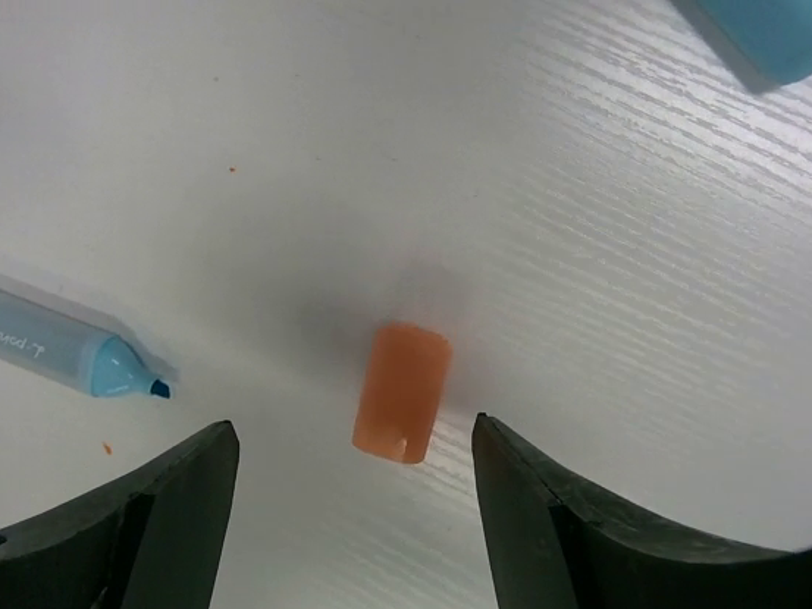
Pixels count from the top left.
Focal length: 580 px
- More than 1.2 centimetres wide: is that true of the orange cap? Reply YES or NO.
- YES.
- Longest side of the orange cap — how long, in centimetres? Roughly is fine.
- About 4 centimetres.
- Which of the orange cap or the light blue highlighter located at (790,37) is the shorter distance from the camera?
- The light blue highlighter.
